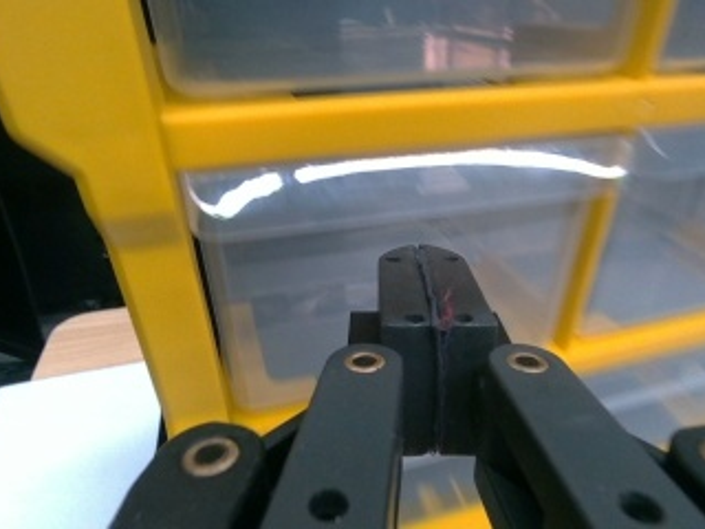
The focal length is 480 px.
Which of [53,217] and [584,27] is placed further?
[53,217]

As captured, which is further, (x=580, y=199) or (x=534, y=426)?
(x=580, y=199)

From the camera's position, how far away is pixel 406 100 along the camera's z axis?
0.347ft

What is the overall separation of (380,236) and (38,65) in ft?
0.240

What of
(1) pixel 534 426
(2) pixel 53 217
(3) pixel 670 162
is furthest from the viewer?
(2) pixel 53 217

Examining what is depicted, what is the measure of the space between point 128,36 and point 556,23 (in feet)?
0.304

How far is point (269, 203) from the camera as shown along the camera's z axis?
0.109 m

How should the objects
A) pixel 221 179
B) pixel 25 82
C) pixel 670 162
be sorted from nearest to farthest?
pixel 25 82 < pixel 221 179 < pixel 670 162

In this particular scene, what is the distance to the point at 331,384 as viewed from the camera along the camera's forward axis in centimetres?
6.9

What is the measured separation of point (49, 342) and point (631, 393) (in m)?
0.406

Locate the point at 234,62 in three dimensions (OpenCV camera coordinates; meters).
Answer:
(-0.024, -0.041, 0.098)

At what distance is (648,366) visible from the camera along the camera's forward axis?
188mm

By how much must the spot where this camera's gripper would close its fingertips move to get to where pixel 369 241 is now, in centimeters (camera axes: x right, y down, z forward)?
(-1.0, -1.3, 0.2)

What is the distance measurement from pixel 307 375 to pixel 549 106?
0.324ft

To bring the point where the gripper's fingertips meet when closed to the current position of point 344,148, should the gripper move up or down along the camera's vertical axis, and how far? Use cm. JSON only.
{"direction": "up", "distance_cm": 3.3}

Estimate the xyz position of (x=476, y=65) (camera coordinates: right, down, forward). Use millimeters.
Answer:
(29, -47, 111)

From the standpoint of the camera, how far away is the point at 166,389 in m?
0.125

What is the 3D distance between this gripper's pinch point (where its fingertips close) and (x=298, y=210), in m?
0.033

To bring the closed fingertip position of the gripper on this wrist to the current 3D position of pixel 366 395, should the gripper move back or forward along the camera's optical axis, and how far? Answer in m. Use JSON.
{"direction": "back", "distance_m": 0.047}

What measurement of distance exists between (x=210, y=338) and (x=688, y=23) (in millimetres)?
148

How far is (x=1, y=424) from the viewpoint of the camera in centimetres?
29.9

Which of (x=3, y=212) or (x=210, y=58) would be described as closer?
(x=210, y=58)

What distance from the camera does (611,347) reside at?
0.577 feet

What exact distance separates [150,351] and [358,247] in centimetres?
5.6

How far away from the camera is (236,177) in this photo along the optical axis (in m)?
0.104

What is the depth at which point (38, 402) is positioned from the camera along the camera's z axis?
12.34 inches

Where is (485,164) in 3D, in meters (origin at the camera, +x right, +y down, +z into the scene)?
(0.034, -0.025, 0.119)
